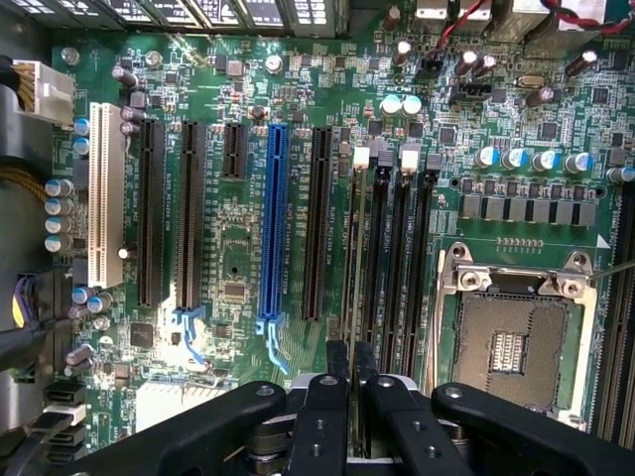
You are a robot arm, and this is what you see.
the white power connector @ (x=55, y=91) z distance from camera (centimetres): 17.2
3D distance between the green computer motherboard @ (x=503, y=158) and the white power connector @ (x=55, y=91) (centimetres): 20.5
